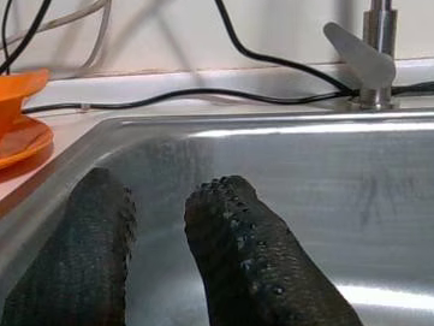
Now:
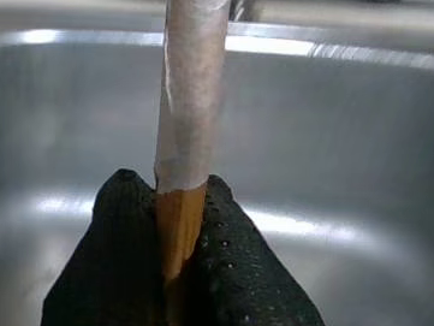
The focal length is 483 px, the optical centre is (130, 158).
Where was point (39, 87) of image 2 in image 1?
[205, 177]
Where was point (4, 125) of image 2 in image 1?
[175, 211]
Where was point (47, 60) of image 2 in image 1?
[212, 154]
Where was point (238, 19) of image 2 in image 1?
[376, 112]
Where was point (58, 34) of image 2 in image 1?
[221, 132]
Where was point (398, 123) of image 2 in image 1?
out of view
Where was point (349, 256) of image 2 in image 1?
out of view
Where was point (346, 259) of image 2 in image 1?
out of view
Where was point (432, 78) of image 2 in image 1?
out of view
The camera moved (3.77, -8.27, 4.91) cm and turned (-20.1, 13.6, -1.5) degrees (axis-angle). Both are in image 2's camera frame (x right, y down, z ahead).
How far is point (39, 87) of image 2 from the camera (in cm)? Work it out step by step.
In image 1: (205, 177)
Lens distortion: small
With the camera's turn undone = (205, 177) rotated by (20.1, -13.6, 1.5) degrees = (91, 3)
Parallax in y = 3 - 87 = -84 px
Pixels from centre = 3 - 158 = -155 px
Depth = (focal length × move down - pixels from centre × move ahead) / parallax = (483 × (-8.27) - (-155) × 4.91) / (-84) = (-3994.41 - (-761.05)) / (-84) = -3233.36 / (-84) = 38.5 cm
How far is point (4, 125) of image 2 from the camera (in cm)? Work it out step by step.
In image 1: (175, 211)
Lens distortion: small
With the camera's turn undone = (175, 211) rotated by (20.1, -13.6, 1.5) degrees = (59, 38)
Parallax in y = 38 - 125 = -87 px
Pixels from centre = 38 - 158 = -120 px
Depth = (focal length × move down - pixels from centre × move ahead) / parallax = (483 × (-8.27) - (-120) × 4.91) / (-87) = (-3994.41 - (-589.2)) / (-87) = -3405.21 / (-87) = 39.1 cm
